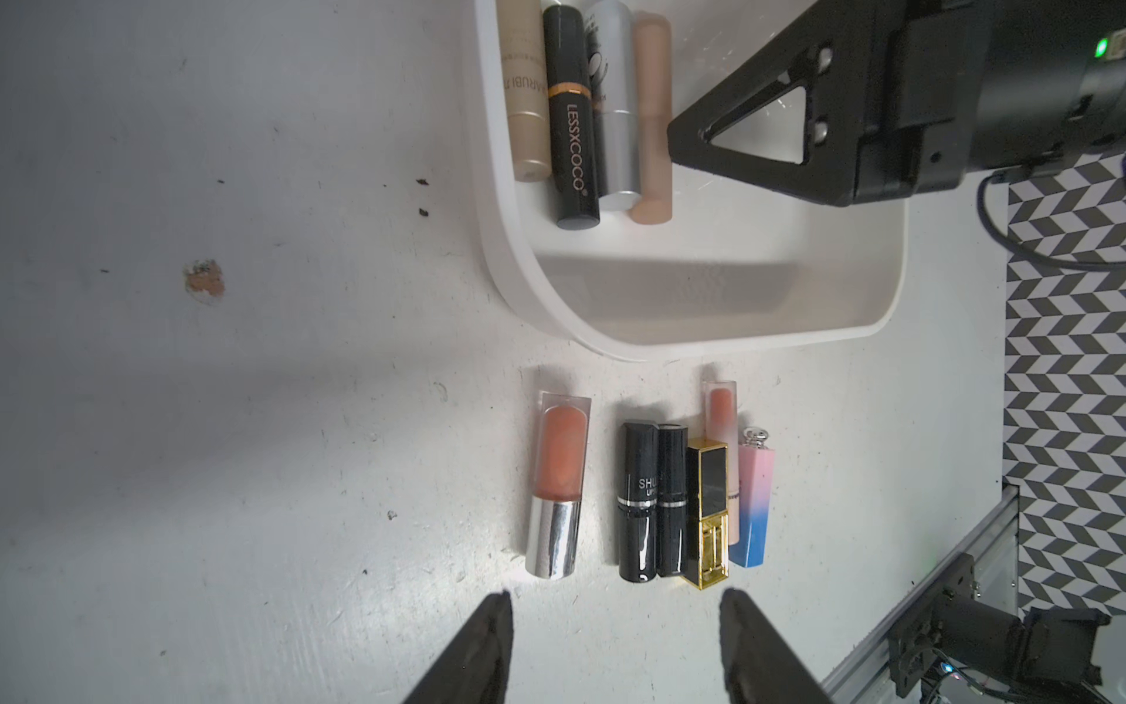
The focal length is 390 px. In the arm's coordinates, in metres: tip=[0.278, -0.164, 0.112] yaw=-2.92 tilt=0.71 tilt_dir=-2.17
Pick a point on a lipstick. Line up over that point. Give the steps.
Lipstick: at (565, 412)
Spot straight below the gripper: (481, 496)
Offset right in the image ≈ 0.034 m
Offset up in the image ≈ 0.035 m
Image right, in the arm's axes = (cos(yaw), sin(yaw)) = (cos(-2.92), sin(-2.92)) = (-0.976, -0.220)
Image up, in the arm's axes = (-sin(yaw), cos(yaw)) = (0.220, -0.976)
Move = offset right × image right + offset up × image up = 0.034 × (-0.976, -0.220) + 0.035 × (0.220, -0.976) = (-0.025, -0.042) m
Goal = tip + move = (0.278, -0.164) + (-0.025, -0.042) = (0.253, -0.206) m
Length of the move = √((-0.025)² + (-0.042)²) = 0.049 m
Lined up before moving (within 0.02 m)? 0.049 ≥ 0.02, so no
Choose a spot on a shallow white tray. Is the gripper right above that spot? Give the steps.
Shallow white tray: at (764, 270)
Spot straight below the gripper: (481, 496)
Offset right in the image ≈ 0.193 m
Offset up in the image ≈ 0.120 m
Image right, in the arm's axes = (cos(yaw), sin(yaw)) = (cos(-2.92), sin(-2.92)) = (-0.976, -0.220)
Image up, in the arm's axes = (-sin(yaw), cos(yaw)) = (0.220, -0.976)
Move = offset right × image right + offset up × image up = 0.193 × (-0.976, -0.220) + 0.120 × (0.220, -0.976) = (-0.162, -0.160) m
Goal = tip + move = (0.278, -0.164) + (-0.162, -0.160) = (0.116, -0.324) m
Length of the move = √((-0.162)² + (-0.160)²) = 0.228 m
Lined up (within 0.02 m)? 0.228 ≥ 0.02, so no
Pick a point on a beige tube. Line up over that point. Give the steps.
Beige tube: at (651, 211)
Spot straight below the gripper: (481, 496)
Offset right in the image ≈ 0.083 m
Offset up in the image ≈ 0.130 m
Image right, in the arm's axes = (cos(yaw), sin(yaw)) = (cos(-2.92), sin(-2.92)) = (-0.976, -0.220)
Image up, in the arm's axes = (-sin(yaw), cos(yaw)) = (0.220, -0.976)
Move = offset right × image right + offset up × image up = 0.083 × (-0.976, -0.220) + 0.130 × (0.220, -0.976) = (-0.052, -0.145) m
Goal = tip + move = (0.278, -0.164) + (-0.052, -0.145) = (0.226, -0.309) m
Length of the move = √((-0.052)² + (-0.145)²) = 0.154 m
Lined up before moving (within 0.02 m)? 0.154 ≥ 0.02, so no
